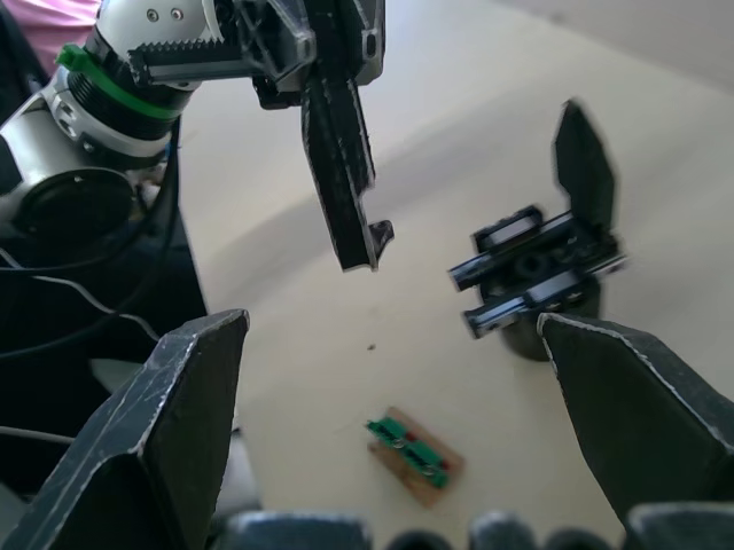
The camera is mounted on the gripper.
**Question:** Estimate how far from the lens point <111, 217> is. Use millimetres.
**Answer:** 306 millimetres

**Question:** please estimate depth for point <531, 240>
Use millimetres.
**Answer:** 222 millimetres

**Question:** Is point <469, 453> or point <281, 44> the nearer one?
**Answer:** Point <281, 44>

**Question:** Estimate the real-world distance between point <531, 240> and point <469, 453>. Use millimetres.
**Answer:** 112 millimetres

